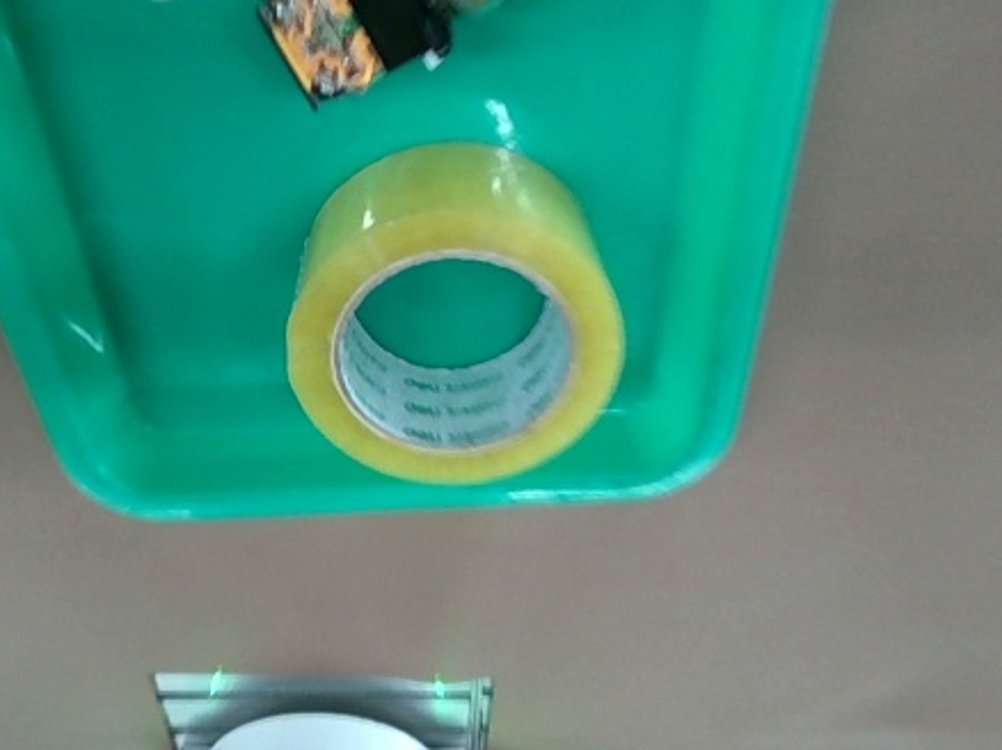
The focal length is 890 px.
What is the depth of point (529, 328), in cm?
34.5
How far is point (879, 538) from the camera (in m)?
0.418
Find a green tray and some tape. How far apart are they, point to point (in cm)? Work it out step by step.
Green tray: at (646, 65), depth ≈ 27.8 cm
Tape: at (472, 202), depth ≈ 26.6 cm
Offset in the image plane ≈ 7.3 cm
Depth offset = 27.8 - 26.6 = 1.2 cm
Straight-line distance = sqrt(offset in the image plane^2 + depth offset^2) = sqrt(7.3^2 + 1.2^2) = 7.4 cm
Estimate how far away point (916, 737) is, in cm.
53.4
